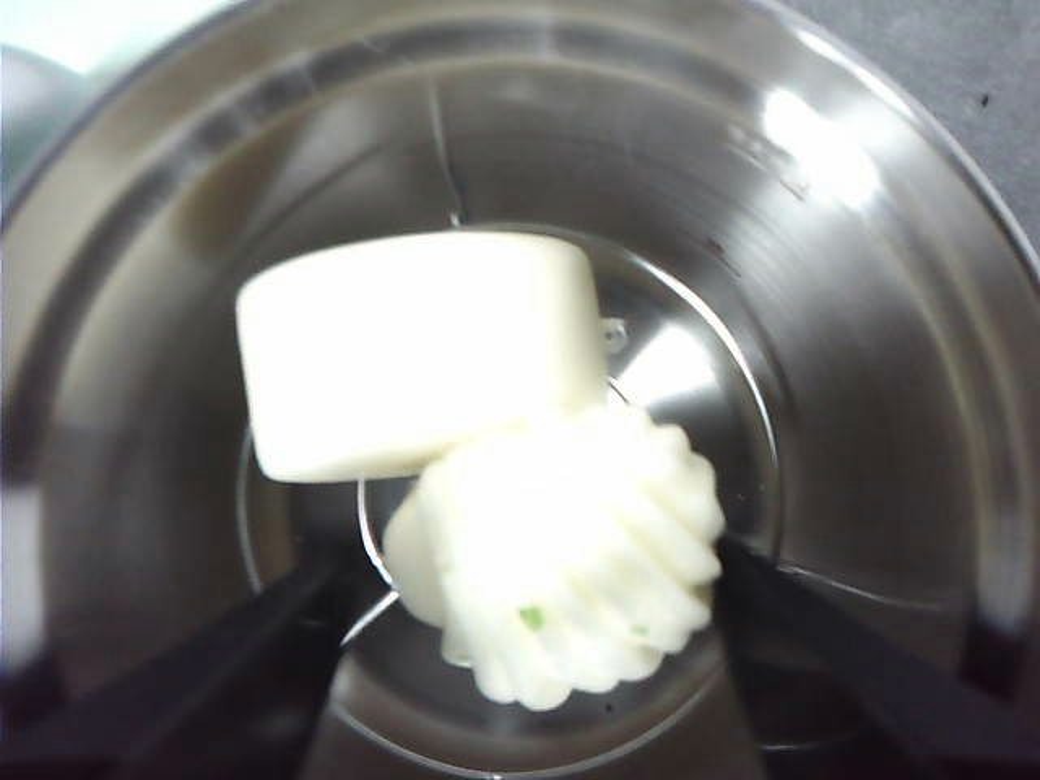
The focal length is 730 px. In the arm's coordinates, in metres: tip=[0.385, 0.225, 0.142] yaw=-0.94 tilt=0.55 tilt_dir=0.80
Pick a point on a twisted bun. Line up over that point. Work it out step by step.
Twisted bun: at (559, 553)
Spot straight below the gripper: (538, 563)
Error right in the image ≈ 0.005 m
Error up in the image ≈ 0.004 m
Image right, in the arm's axes = (cos(yaw), sin(yaw)) = (cos(-0.94), sin(-0.94)) = (0.590, -0.808)
Image up, in the arm's axes = (-sin(yaw), cos(yaw)) = (0.808, 0.590)
Move = error right × image right + error up × image up = 0.005 × (0.590, -0.808) + 0.004 × (0.808, 0.590) = (0.006, -0.002) m
Target = tip + move = (0.385, 0.225) + (0.006, -0.002) = (0.391, 0.223) m
Length of the move = √(0.006² + (-0.002)²) = 0.006 m
Lined up before the move (within 0.02 m)? 0.006 < 0.02, so yes
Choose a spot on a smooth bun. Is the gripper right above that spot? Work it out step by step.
Smooth bun: at (413, 350)
Spot straight below the gripper: (538, 563)
Error right in the image ≈ -0.016 m
Error up in the image ≈ 0.032 m
Image right, in the arm's axes = (cos(yaw), sin(yaw)) = (cos(-0.94), sin(-0.94)) = (0.590, -0.808)
Image up, in the arm's axes = (-sin(yaw), cos(yaw)) = (0.808, 0.590)
Move = error right × image right + error up × image up = -0.016 × (0.590, -0.808) + 0.032 × (0.808, 0.590) = (0.016, 0.032) m
Target = tip + move = (0.385, 0.225) + (0.016, 0.032) = (0.401, 0.257) m
Length of the move = √(0.016² + 0.032²) = 0.036 m
Lined up (within 0.02 m)? 0.036 ≥ 0.02, so no
